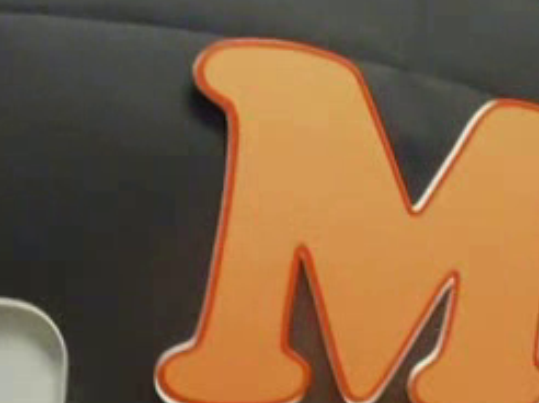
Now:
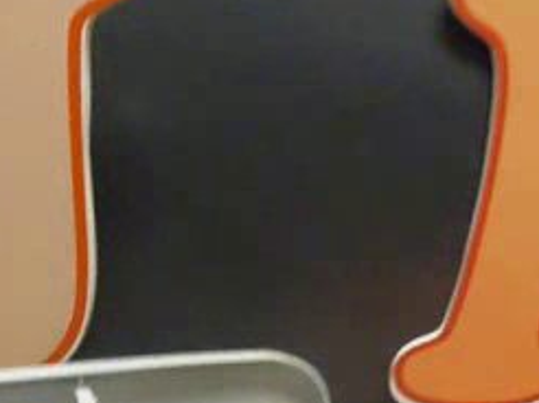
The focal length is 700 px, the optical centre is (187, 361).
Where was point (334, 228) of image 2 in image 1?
[101, 257]
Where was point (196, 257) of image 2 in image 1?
[0, 280]
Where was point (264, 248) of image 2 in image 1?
[47, 273]
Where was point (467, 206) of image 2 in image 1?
[209, 239]
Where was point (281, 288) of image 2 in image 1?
[61, 304]
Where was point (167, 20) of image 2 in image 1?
out of view
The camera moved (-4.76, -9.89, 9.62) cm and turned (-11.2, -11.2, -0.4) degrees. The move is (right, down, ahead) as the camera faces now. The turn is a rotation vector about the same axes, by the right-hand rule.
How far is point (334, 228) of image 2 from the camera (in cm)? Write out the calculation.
Same point in image 1: (101, 257)
Lens distortion: too large to triangulate
Depth ~ 38.6 cm
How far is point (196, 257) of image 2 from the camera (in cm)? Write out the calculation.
Same point in image 1: (0, 280)
Lens distortion: too large to triangulate
Depth ~ 39.5 cm
